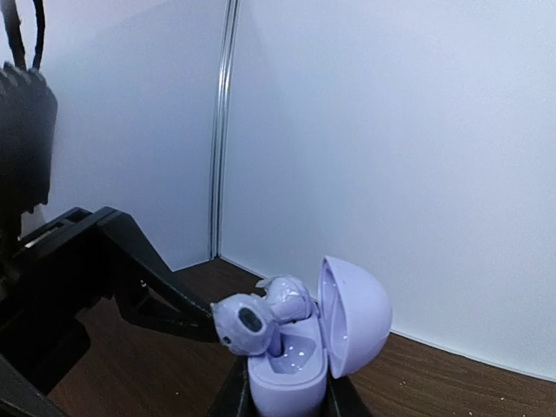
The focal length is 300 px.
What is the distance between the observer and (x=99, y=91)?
0.550 m

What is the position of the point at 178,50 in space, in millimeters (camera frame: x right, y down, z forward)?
(-280, -421, 688)

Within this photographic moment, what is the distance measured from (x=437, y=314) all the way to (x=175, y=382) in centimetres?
52.8

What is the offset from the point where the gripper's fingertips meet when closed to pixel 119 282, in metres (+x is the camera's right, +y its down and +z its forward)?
(-0.088, -0.014, 0.044)

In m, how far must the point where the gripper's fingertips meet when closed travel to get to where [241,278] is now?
0.724

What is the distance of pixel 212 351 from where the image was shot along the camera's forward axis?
484 mm

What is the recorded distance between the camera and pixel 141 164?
0.689 metres

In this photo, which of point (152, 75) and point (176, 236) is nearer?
point (152, 75)

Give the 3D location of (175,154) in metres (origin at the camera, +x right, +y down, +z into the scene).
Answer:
(-0.294, -0.144, 0.766)

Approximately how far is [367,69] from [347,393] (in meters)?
0.641

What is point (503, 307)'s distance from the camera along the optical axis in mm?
453

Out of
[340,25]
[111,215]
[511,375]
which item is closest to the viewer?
[111,215]

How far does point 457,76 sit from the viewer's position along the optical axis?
1.534 ft

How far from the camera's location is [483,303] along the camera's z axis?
48.0 cm

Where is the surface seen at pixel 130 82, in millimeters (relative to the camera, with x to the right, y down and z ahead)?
(-367, -302, 607)

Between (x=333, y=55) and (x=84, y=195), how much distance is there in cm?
66.4

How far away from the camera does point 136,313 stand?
0.468 feet

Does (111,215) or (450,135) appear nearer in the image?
(111,215)

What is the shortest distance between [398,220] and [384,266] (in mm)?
108

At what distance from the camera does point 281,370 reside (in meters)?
0.066

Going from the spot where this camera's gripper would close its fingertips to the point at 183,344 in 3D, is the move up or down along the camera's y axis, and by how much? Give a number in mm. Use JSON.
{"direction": "down", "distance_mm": 203}

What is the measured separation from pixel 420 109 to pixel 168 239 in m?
0.726

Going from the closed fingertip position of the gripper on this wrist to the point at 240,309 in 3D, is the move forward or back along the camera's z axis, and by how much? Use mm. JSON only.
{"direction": "back", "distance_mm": 22}

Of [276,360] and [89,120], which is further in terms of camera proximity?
[89,120]

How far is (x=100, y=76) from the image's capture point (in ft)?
1.778

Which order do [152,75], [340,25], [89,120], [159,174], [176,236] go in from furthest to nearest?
[176,236], [159,174], [152,75], [340,25], [89,120]

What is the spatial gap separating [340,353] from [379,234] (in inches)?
22.95
